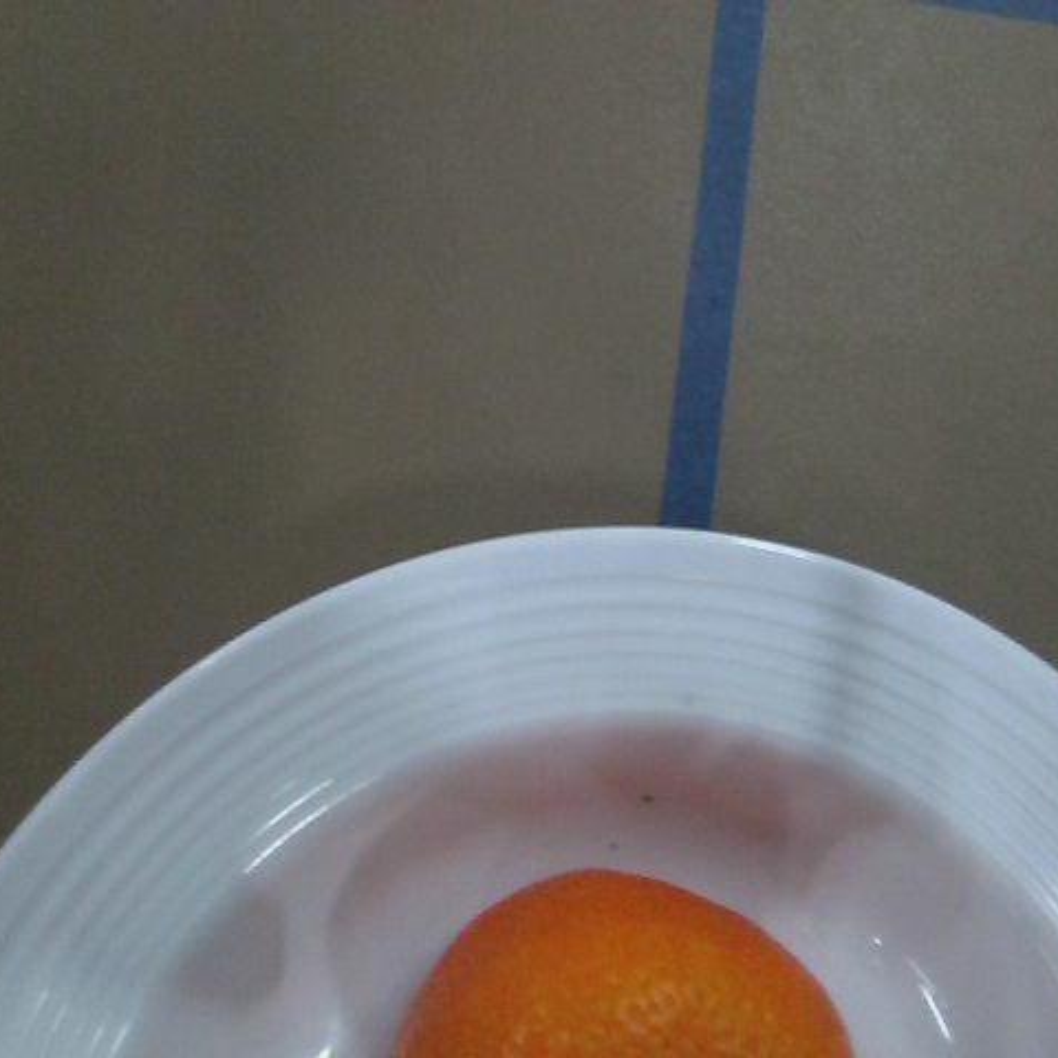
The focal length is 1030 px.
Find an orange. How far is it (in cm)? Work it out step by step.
Location: (596, 964)
Opposite edges: (437, 964), (801, 964)
Size in pixels = 801 - 437 = 364 px
Real size ≈ 5.4 cm
Distance = focal length · real size / size in pixels = 1030 · 5.4 / 364 = 15.3 cm
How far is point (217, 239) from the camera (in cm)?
19.7
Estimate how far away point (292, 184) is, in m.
0.199
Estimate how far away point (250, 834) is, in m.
0.148
